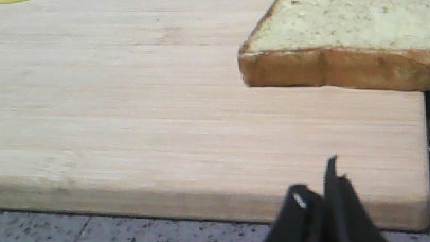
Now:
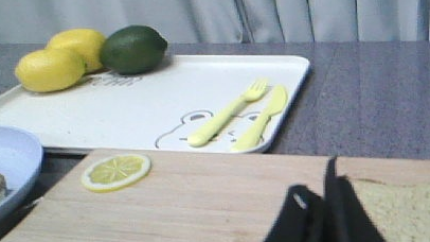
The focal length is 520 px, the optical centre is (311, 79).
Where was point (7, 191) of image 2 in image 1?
out of view
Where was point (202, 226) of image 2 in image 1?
[126, 25]
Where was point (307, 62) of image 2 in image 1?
out of view
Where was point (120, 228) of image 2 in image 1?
[22, 31]
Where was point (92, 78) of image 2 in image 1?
out of view
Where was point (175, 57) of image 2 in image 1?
out of view
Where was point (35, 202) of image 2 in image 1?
out of view
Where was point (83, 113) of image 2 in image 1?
out of view
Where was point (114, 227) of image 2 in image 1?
[16, 31]
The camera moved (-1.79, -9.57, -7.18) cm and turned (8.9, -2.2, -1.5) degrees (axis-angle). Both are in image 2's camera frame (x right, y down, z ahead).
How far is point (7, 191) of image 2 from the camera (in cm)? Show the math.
Match in image 1: out of view, so can't triangulate
Depth ≈ 48.3 cm
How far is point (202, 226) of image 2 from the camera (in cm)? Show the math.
Match in image 1: (126, 25)
Lens distortion: small
Corrected for the turn = (126, 25) rotated by (-8.9, 2.2, 1.5) degrees = (149, 102)
Disparity in y = 102 - 226 = -124 px
Pixels from centre = 102 - 79 = 23 px
Depth = (focal length · move down - pixels from centre · move ahead) / disparity = (520 · (-9.57) - 23 · (-7.18)) / (-124) = (-4976.4 - (-165.14)) / (-124) = -4811.26 / (-124) = 38.8 cm
